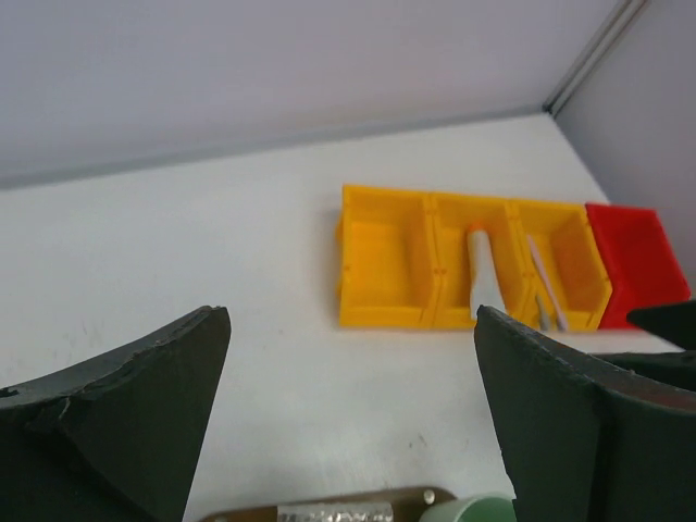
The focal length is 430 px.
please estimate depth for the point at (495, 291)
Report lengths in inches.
I'd estimate 22.1in.
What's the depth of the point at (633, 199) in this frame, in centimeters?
I'd estimate 74.9cm.
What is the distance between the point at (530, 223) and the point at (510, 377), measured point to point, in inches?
Just about 23.1in.
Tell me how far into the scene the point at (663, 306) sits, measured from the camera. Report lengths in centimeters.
Approximately 35.7cm.
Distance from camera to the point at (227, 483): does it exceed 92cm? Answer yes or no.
no
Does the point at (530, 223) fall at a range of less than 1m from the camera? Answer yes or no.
yes
